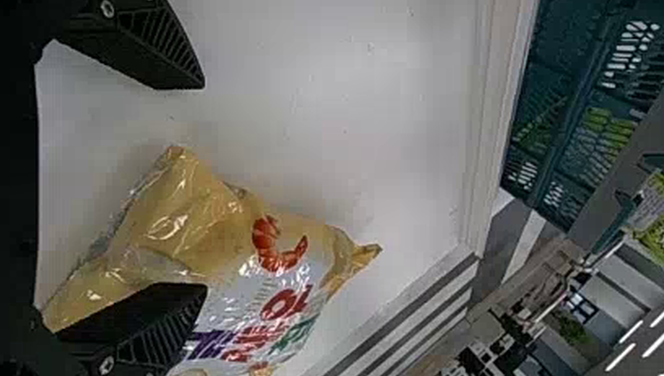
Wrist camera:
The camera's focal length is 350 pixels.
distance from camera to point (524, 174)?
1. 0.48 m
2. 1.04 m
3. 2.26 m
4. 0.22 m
1

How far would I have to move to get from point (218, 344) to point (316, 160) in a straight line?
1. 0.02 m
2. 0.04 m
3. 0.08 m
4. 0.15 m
4

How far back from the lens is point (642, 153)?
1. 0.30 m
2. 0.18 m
1

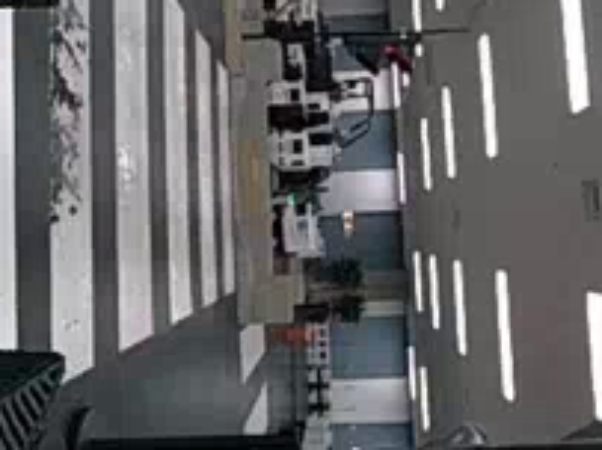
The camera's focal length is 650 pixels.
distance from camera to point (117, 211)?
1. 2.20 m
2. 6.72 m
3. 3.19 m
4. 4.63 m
3

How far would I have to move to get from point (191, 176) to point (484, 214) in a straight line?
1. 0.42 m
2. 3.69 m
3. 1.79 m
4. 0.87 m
2

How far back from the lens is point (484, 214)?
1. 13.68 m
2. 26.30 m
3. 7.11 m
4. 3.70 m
3

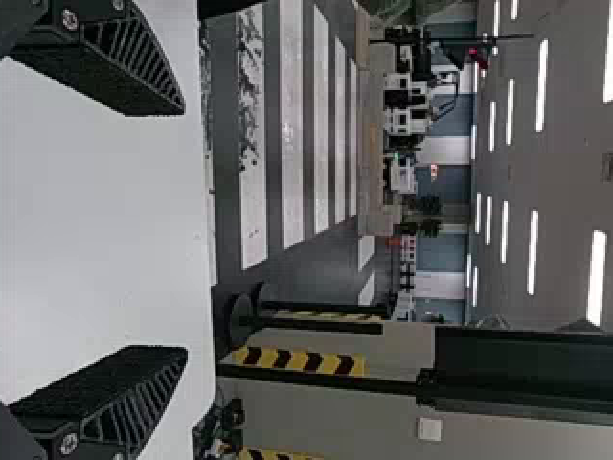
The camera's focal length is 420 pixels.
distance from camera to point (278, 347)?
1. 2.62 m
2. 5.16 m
1

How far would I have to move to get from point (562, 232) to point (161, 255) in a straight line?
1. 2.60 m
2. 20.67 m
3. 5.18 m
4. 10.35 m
3

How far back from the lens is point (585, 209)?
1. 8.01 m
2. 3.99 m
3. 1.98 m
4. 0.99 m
2

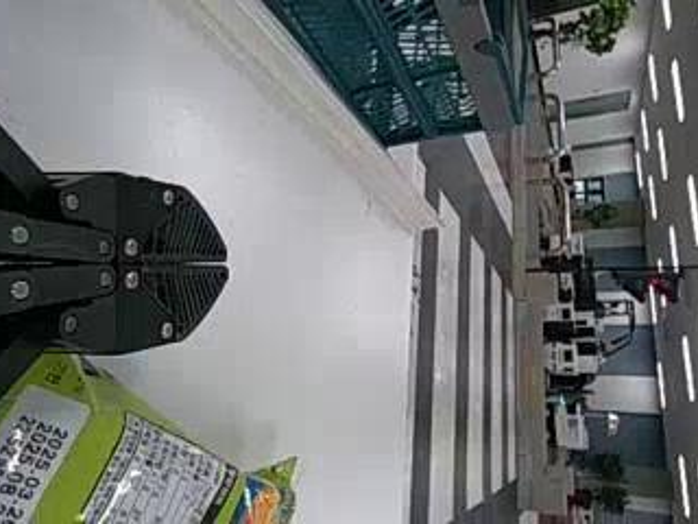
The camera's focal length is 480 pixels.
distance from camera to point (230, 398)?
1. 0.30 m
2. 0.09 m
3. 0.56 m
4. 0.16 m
1

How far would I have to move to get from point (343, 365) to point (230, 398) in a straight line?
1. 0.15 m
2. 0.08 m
1

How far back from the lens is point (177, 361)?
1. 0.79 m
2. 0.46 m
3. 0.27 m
3

